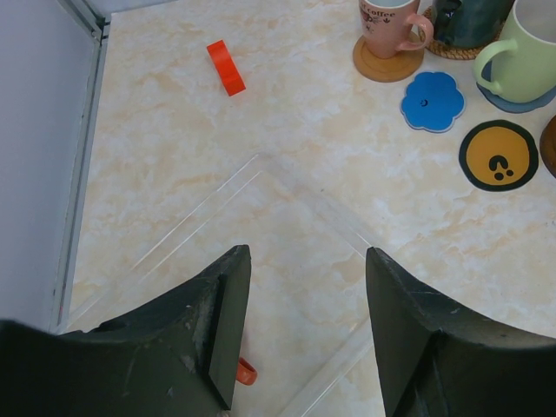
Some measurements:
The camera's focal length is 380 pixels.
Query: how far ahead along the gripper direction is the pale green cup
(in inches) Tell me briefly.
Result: Close to 10.0 inches.
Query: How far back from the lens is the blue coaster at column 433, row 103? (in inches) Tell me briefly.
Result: The depth is 17.8 inches.
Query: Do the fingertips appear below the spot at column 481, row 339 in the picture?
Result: No.
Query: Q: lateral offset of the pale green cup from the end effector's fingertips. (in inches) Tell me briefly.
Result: Close to 9.1 inches to the right.
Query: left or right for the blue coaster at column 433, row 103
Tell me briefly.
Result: Should be right.
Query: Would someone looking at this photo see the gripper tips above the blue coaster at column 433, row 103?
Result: No.
